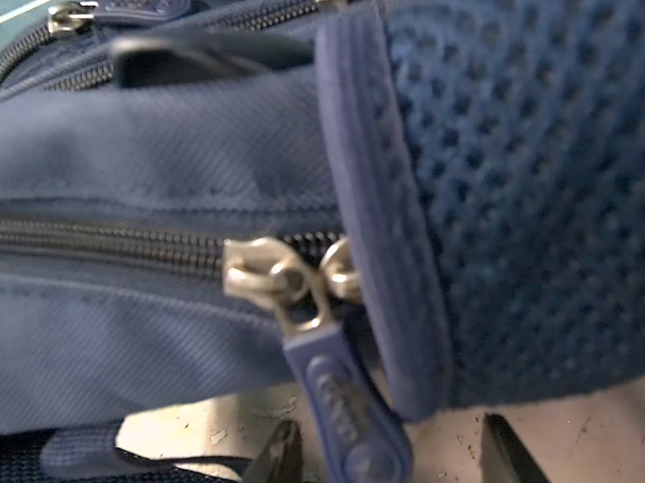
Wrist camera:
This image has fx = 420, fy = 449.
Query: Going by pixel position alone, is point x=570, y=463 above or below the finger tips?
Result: In the shot, point x=570, y=463 is below the finger tips.
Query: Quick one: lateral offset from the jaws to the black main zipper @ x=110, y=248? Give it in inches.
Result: For the black main zipper @ x=110, y=248: 2.0 inches to the left.
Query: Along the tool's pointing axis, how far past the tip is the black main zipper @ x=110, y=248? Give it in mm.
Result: About 7 millimetres along the axis.
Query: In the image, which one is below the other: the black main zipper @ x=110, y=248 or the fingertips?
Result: The fingertips appear below the black main zipper @ x=110, y=248 in the image.
